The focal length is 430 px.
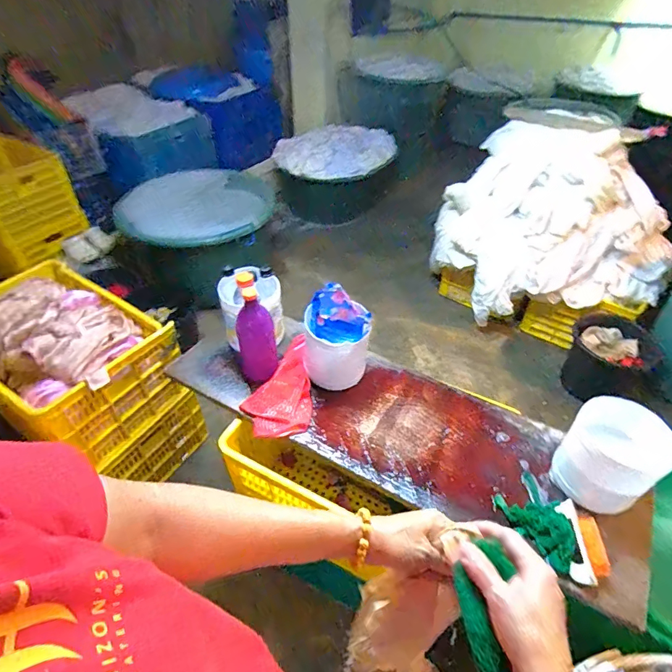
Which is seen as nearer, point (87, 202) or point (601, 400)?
point (601, 400)

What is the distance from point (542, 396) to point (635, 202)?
0.88 meters

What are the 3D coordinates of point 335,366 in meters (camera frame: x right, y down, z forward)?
(-0.001, 0.075, 1.050)

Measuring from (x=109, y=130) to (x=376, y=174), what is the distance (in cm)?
154.7

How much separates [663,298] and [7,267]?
2957 mm

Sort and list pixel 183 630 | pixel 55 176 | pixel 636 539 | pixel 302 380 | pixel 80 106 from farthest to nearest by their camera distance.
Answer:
pixel 80 106, pixel 55 176, pixel 302 380, pixel 636 539, pixel 183 630

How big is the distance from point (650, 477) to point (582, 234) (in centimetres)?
123.3

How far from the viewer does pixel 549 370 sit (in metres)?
1.94

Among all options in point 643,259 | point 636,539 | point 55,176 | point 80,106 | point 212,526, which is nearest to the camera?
point 212,526

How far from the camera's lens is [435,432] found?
3.121ft

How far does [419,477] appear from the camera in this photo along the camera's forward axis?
876 millimetres

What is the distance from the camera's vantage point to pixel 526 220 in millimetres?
1752

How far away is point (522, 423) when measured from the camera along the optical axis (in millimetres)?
980

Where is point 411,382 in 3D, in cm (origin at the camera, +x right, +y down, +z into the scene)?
(18.2, 11.3, 104.5)

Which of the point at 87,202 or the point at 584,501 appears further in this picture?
the point at 87,202

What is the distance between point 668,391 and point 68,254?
262.0cm

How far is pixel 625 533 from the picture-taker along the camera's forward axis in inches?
30.84

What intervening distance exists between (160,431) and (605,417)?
125.4 cm

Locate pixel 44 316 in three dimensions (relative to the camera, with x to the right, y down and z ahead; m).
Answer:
(-0.782, -0.052, 1.154)

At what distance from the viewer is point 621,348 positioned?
170.8cm

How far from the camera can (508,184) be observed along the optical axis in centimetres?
174.6

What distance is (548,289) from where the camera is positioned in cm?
180.2
